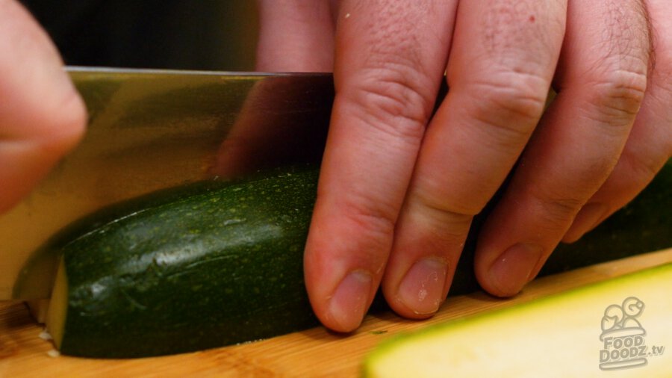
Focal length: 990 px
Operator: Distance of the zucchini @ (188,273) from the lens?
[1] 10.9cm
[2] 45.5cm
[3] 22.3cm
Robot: [3] 22.3cm
